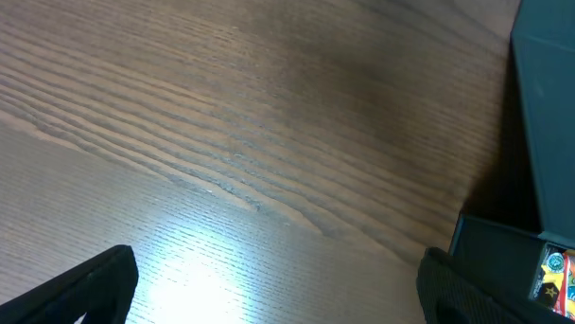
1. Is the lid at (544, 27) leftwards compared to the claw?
No.
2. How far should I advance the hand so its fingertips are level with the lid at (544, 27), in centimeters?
22.1 cm.
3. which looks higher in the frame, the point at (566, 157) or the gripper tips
The point at (566, 157).
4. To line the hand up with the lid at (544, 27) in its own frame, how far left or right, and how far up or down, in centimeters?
Right 23.8 cm / up 5.5 cm.
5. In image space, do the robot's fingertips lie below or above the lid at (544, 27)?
Below.
